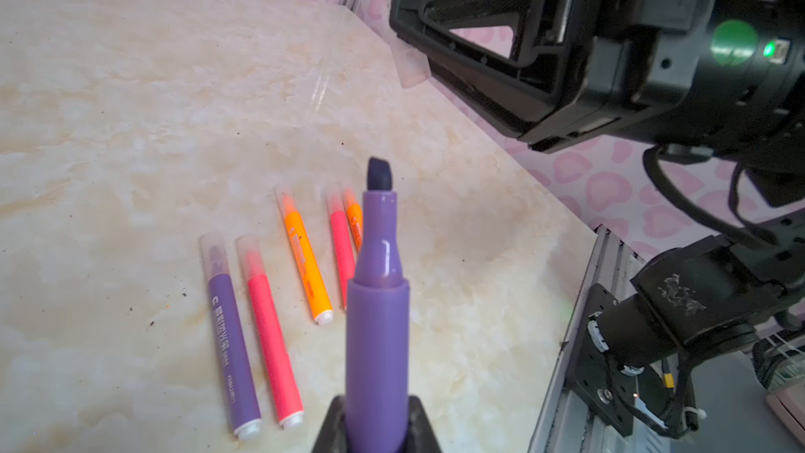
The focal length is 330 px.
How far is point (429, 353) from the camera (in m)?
0.28
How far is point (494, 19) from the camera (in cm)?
16.2
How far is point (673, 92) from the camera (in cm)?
10.1
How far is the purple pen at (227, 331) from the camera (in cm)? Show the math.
Actual size ≈ 13.9 cm
Opposite edges: (206, 233), (250, 437)
Size in pixels = √((250 - 206)² + (437 - 233)²) = 209 px
Distance = focal length · actual size / size in pixels = 330 · 13.9 / 209 = 21.9 cm
